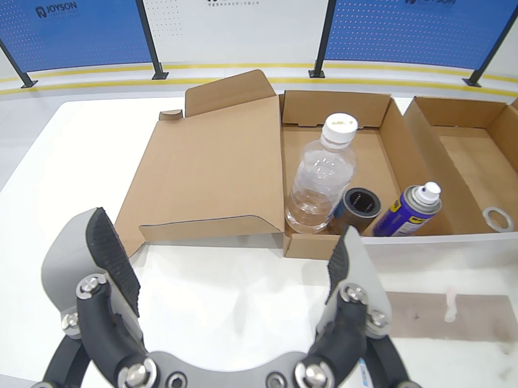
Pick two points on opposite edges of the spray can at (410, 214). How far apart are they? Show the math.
Actual span ≈ 4.6 cm
Edges: (396, 200), (422, 226)
Apparent span = √((422 - 396)² + (226 - 200)²) = 37 px
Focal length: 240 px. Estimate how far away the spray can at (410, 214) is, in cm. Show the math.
Distance = focal length · actual span / apparent span = 240 · 4.6 / 37 = 29.8 cm
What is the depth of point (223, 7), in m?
1.76
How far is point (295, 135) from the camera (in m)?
0.48
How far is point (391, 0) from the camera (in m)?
1.61
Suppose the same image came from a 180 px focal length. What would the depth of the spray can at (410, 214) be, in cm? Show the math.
Distance = focal length · actual span / apparent span = 180 · 4.6 / 37 = 22.4 cm
